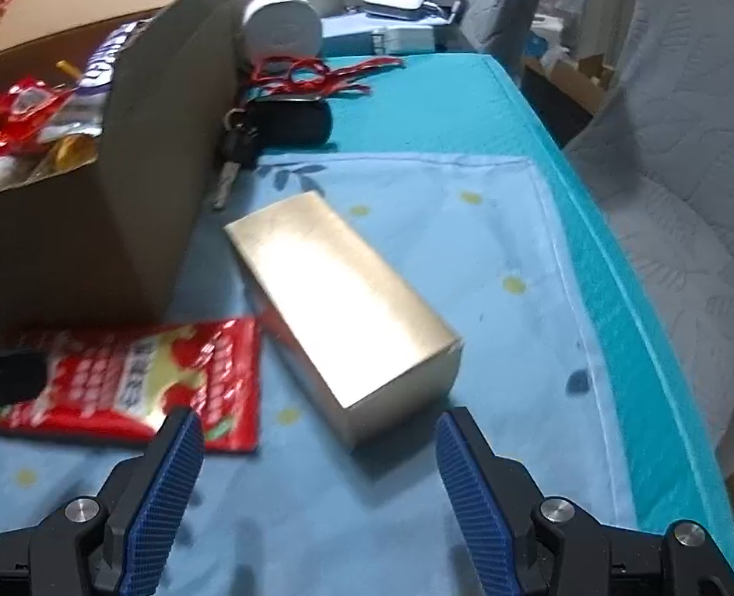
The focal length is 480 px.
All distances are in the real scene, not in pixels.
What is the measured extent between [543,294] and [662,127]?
2.049ft

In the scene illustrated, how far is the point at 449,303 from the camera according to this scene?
0.207 metres

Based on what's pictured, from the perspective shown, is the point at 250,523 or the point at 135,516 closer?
the point at 135,516

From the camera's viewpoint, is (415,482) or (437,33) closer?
(415,482)

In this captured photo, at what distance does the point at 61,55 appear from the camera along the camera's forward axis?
0.292 m

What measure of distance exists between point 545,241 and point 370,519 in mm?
158

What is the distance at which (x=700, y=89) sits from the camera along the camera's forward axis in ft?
1.819

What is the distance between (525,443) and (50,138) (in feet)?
0.983

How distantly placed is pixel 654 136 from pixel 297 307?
72.1 centimetres

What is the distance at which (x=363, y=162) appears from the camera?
279mm

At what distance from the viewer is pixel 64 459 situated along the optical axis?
154 mm

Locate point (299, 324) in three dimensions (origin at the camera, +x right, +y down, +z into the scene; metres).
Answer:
(-0.022, 0.009, 0.156)

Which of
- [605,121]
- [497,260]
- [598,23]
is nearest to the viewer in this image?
[497,260]

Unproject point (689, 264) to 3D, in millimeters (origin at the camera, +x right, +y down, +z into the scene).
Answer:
(474, -45, 586)

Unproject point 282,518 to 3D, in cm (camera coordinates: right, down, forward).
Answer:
(-2.7, 7.4, 14.6)

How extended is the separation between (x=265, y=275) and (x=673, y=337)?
1.884 feet

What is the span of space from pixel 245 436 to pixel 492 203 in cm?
17.4

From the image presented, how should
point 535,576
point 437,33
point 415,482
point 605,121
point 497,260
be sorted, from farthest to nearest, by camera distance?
point 605,121 → point 437,33 → point 497,260 → point 415,482 → point 535,576

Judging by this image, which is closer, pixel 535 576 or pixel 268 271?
pixel 535 576

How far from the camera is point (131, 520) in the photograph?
0.071m

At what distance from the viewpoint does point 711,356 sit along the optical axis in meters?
0.511

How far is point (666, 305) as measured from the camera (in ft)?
1.843

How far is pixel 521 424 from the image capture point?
6.51 inches
